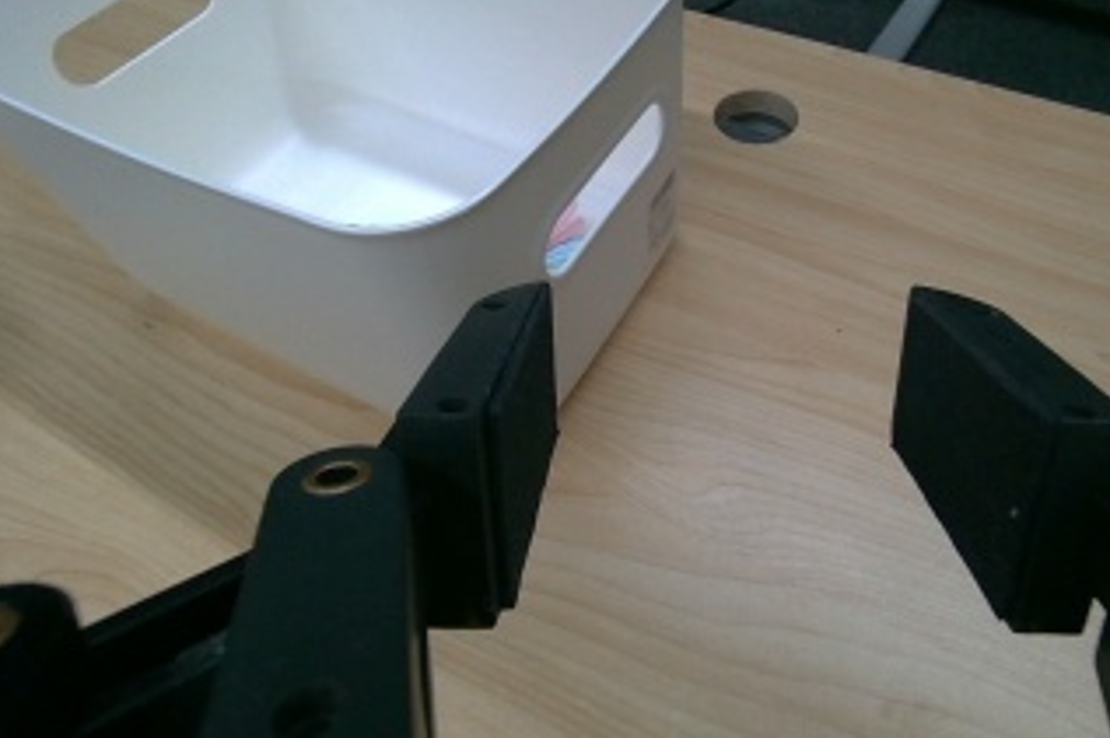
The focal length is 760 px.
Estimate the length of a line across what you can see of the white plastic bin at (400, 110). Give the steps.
True size ≈ 24.4 cm
Edge pixels: (15, 153), (674, 153)
Apparent size = 674 - 15 = 659 px
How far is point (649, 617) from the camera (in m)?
0.284
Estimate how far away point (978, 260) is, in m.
0.380
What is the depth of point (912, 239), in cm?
39.0
